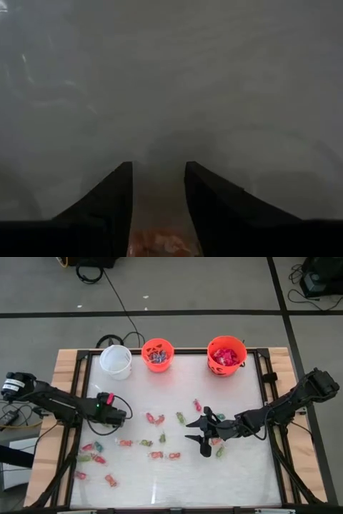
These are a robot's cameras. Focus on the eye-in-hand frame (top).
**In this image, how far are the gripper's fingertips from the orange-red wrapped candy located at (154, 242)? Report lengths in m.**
0.033 m

